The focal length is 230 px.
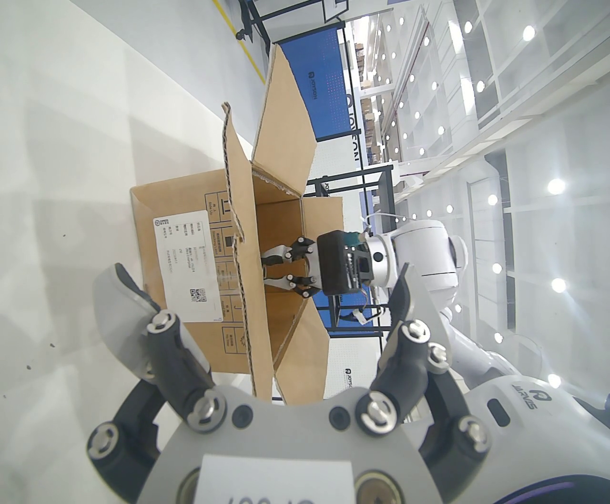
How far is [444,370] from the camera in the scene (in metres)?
0.08

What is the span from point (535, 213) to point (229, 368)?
544.0cm

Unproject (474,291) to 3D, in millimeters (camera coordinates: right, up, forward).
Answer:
(3975, -770, 4785)

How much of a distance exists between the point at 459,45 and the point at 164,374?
5.92 m

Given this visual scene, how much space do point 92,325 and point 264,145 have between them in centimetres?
25.0

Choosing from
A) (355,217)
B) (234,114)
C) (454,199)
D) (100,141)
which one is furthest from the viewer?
(454,199)

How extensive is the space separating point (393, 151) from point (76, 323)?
6.07 m

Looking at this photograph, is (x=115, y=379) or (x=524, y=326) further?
(x=524, y=326)

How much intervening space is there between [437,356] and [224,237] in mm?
203

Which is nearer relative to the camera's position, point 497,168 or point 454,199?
point 497,168

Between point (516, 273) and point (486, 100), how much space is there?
3.22m

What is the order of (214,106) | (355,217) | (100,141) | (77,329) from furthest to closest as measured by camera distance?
(355,217), (214,106), (100,141), (77,329)

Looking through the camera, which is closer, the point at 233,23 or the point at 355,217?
the point at 233,23

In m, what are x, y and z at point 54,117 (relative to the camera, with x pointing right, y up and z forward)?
(-0.227, 0.133, 0.196)

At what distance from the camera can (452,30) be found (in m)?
3.57

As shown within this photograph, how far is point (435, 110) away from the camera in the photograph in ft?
14.68

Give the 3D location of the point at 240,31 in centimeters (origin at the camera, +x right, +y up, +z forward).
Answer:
(-51.4, 227.1, 216.8)

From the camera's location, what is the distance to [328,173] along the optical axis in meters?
3.31

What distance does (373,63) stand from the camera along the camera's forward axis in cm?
436.9

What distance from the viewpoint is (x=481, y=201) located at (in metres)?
4.42

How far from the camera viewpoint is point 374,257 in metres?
0.32

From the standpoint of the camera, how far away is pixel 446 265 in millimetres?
309

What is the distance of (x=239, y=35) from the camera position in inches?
85.35
